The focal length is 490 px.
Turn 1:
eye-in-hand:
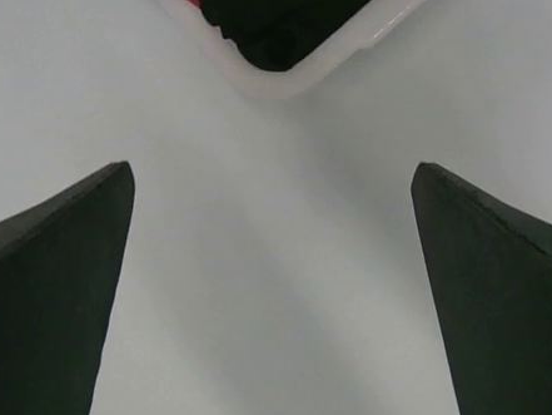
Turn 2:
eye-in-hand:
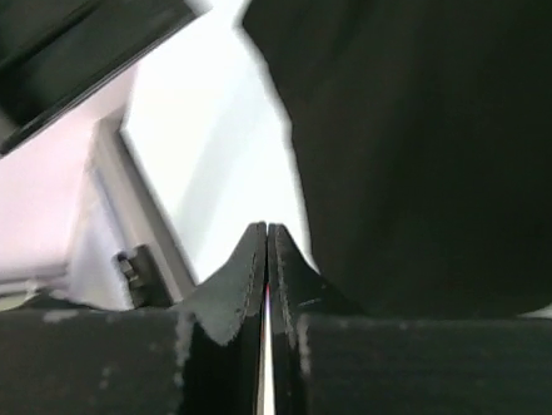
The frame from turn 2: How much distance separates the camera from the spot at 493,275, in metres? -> ~0.219 metres.
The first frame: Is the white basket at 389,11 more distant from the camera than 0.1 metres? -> Yep.
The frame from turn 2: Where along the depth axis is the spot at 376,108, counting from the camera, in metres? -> ~0.253 metres.
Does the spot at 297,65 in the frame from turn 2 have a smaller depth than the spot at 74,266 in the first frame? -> Nope.
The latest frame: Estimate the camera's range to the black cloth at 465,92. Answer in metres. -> ~0.217 metres.
